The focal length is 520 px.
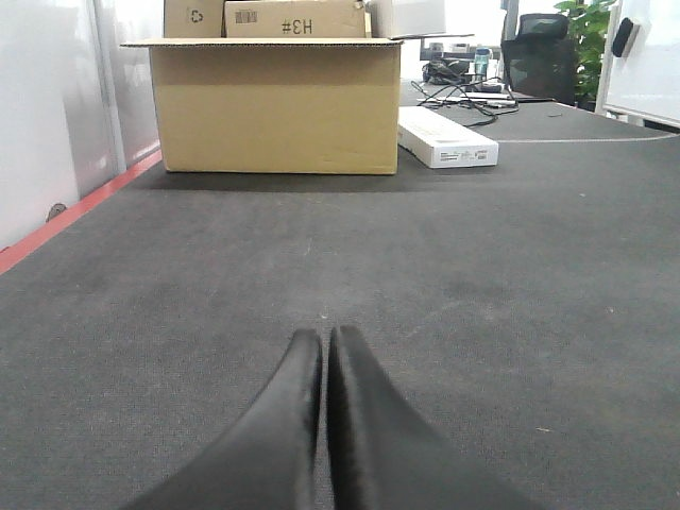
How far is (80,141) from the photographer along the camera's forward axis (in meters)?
0.883

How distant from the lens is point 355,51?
913 mm

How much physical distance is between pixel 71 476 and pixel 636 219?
754 mm

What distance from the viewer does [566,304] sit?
517 millimetres

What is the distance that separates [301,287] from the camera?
56.2 cm

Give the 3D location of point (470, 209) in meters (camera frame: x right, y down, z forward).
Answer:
(0.213, -0.035, 0.808)

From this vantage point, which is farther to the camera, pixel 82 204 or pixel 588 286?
pixel 82 204

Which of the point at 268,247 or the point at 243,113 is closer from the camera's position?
the point at 268,247

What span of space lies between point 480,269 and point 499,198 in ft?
0.994

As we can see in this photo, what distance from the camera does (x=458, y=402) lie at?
382 mm

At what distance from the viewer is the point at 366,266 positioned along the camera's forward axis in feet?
1.997

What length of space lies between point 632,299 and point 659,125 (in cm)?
120.2

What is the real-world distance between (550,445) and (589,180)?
29.17 inches

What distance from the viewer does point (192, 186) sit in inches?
32.51

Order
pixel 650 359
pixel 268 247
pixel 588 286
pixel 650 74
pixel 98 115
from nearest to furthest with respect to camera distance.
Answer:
pixel 650 359, pixel 588 286, pixel 268 247, pixel 98 115, pixel 650 74

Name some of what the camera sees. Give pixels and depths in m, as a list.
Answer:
- flat white box (446,138): 1.105 m
- cardboard box (276,102): 0.967 m
- conveyor (511,298): 0.530 m

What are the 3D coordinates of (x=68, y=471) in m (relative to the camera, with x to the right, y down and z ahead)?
(-0.157, 0.143, 0.315)

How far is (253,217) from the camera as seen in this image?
80.7cm
